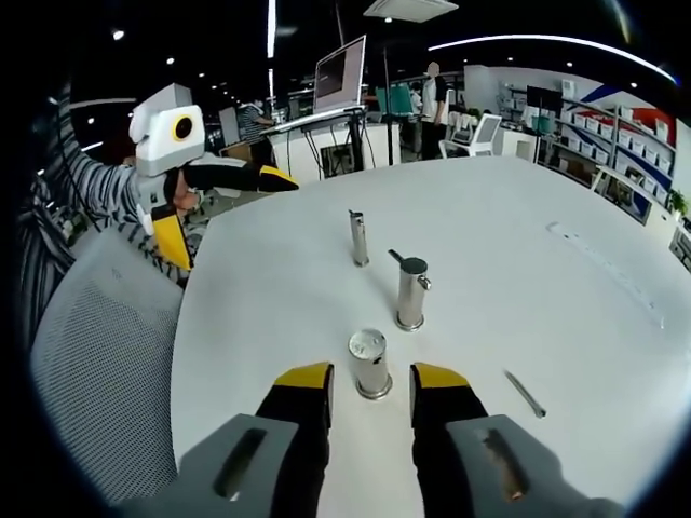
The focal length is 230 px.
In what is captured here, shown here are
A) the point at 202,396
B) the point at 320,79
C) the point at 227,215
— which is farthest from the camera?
the point at 320,79

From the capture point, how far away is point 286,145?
1.703 metres

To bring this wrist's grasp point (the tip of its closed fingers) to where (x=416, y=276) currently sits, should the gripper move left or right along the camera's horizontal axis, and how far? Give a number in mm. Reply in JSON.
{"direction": "right", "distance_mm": 34}

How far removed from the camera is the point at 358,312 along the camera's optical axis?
0.695ft

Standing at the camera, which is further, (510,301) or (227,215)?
(227,215)

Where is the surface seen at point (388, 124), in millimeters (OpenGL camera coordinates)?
(231, 1130, -1593)

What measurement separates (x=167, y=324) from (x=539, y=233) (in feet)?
1.851

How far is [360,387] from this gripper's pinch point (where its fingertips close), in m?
0.038

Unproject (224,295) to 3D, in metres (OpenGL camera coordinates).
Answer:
(-0.168, -0.038, -0.247)

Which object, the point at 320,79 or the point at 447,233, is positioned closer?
the point at 447,233

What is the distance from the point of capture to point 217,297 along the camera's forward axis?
24.5 cm

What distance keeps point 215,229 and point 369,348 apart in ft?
1.459

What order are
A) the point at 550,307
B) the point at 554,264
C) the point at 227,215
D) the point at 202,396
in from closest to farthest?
the point at 202,396, the point at 550,307, the point at 554,264, the point at 227,215

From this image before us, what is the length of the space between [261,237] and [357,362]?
11.77 inches

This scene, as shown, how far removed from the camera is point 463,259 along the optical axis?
0.257m

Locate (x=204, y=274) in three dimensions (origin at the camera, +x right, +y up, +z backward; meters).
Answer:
(-0.232, -0.015, -0.286)

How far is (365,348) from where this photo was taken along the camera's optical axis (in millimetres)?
111

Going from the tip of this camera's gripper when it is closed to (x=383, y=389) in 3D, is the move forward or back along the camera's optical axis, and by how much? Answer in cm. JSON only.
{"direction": "forward", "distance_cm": 2.1}

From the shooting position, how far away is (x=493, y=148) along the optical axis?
8.697 ft

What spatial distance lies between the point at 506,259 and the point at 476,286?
0.246 ft

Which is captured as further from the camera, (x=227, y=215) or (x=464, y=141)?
(x=464, y=141)

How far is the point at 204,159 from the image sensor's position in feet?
0.637

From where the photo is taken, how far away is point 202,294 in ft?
0.824

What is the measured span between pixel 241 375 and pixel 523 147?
417.3 cm

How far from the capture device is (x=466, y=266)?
0.813ft

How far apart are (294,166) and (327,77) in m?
1.353

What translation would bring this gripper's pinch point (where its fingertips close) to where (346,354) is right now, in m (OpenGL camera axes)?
(-0.015, -0.012, -0.052)
